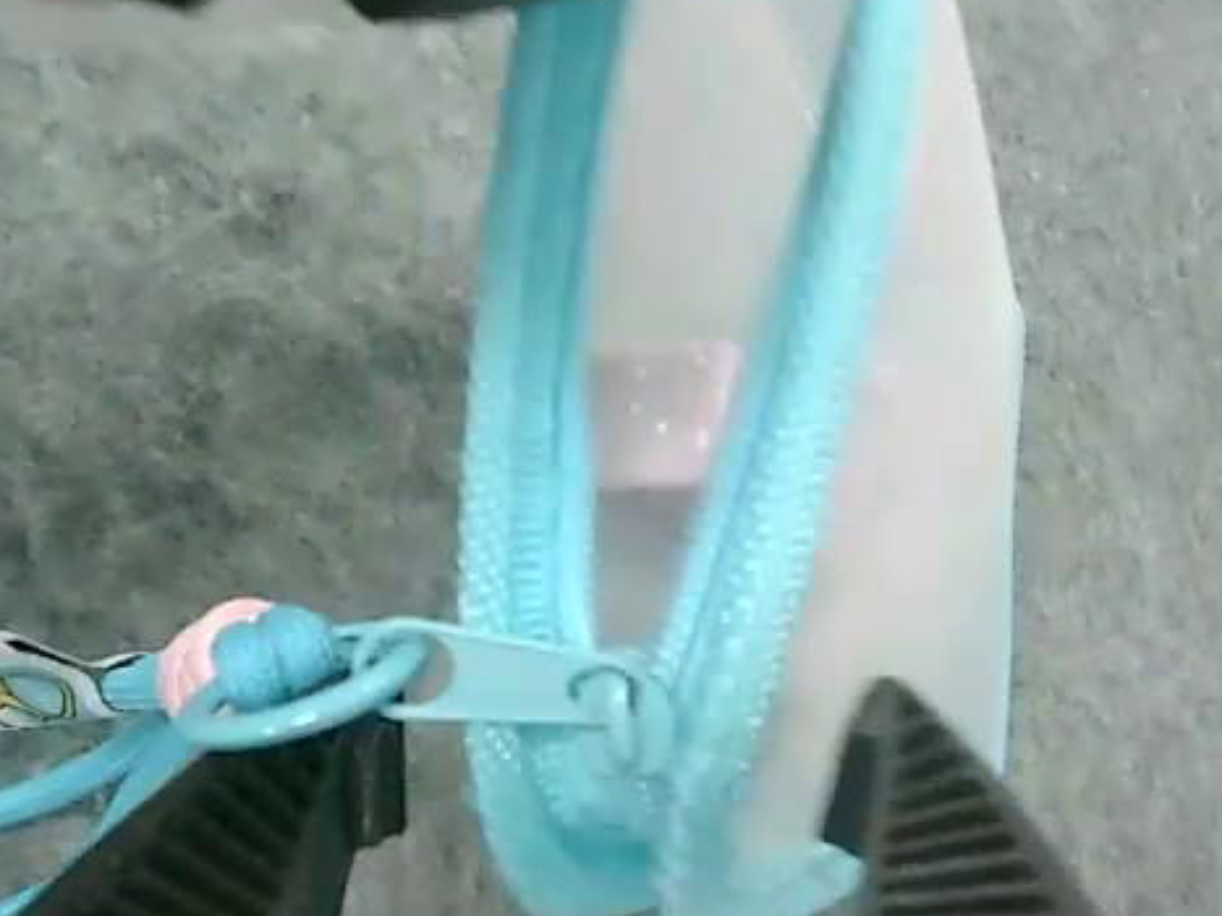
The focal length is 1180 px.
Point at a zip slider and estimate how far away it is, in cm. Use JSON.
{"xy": [498, 679], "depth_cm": 10.5}
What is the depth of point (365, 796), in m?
0.116
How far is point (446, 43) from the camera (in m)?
0.258
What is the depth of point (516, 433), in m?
0.117
